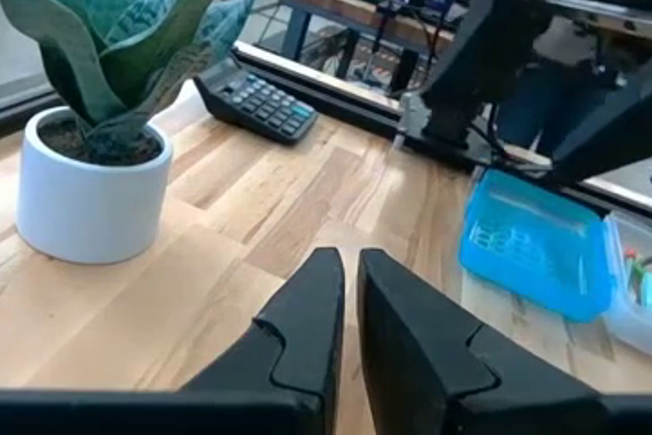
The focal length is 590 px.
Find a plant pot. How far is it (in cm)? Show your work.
Location: (87, 204)
Opposite edges: (21, 175), (161, 202)
Apparent span = sqrt((161 - 21)^2 + (202 - 175)^2) = 143 px
True span ≈ 9.1 cm
Depth = focal length * true span / apparent span = 590 * 9.1 / 143 = 37.5 cm
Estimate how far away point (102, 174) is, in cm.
36.6
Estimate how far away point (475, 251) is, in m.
0.527
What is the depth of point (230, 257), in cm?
45.2
